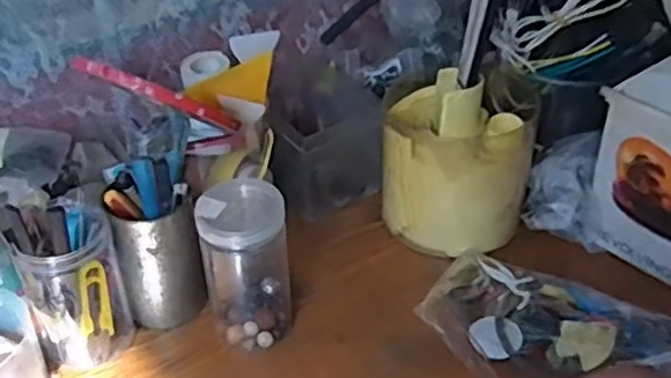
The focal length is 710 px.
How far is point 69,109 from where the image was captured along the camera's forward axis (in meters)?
0.614

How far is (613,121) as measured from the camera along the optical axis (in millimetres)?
580

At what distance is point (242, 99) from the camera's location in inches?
23.06

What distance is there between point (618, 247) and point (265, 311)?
29.8 cm

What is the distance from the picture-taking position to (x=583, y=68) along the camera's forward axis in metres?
0.641

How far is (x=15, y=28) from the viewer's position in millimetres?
563

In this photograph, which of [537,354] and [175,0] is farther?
[175,0]

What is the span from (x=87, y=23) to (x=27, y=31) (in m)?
0.051

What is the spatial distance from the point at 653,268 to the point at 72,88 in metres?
0.505

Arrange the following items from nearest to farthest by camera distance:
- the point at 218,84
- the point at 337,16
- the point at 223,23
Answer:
the point at 218,84 → the point at 223,23 → the point at 337,16

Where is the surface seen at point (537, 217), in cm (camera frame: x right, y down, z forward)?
(16.7, 2.6, 62.8)

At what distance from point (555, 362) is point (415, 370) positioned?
0.097m

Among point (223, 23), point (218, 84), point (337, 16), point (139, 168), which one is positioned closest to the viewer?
point (139, 168)

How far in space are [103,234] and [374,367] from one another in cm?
22.5

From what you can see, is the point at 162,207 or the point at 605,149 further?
the point at 605,149

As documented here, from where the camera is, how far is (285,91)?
0.764m

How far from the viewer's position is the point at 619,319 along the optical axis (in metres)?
0.546

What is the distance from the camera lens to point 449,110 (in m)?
0.614

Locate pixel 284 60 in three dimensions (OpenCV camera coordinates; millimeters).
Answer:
(-55, -131, 744)

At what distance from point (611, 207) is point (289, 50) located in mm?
334

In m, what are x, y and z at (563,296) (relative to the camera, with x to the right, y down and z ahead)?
(0.168, 0.081, 0.553)

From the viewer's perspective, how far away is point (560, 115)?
2.142ft
